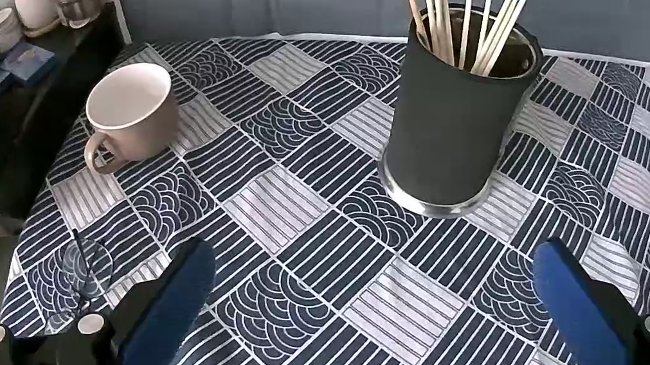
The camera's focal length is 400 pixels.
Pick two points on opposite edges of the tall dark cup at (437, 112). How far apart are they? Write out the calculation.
Actual size ≈ 9.3 cm
Endpoints: (396, 103), (509, 128)
Size in pixels = sqrt((509 - 396)^2 + (128 - 103)^2) = 116 px
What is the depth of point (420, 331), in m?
0.289
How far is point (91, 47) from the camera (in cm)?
42.9
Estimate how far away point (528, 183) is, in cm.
40.4
